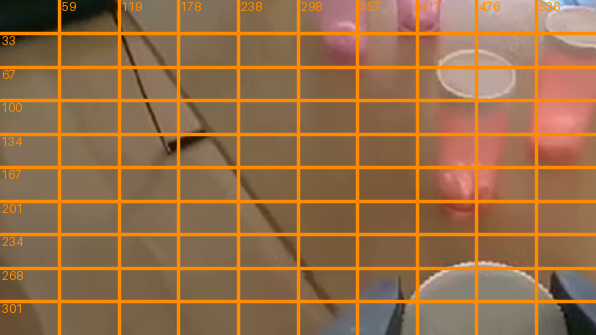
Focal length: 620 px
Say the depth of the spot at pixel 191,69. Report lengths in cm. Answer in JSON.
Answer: {"estimate_cm": 31.6}
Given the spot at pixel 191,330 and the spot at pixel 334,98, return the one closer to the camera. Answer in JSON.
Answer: {"estimate": "spot at pixel 334,98"}
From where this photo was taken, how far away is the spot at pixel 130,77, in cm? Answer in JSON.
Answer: {"estimate_cm": 56.3}
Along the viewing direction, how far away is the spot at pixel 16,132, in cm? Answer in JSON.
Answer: {"estimate_cm": 52.8}
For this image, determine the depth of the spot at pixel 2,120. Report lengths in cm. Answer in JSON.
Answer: {"estimate_cm": 53.9}
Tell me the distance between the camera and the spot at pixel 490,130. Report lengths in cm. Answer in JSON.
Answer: {"estimate_cm": 20.1}
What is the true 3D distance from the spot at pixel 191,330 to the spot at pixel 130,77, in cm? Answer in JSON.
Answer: {"estimate_cm": 26.1}
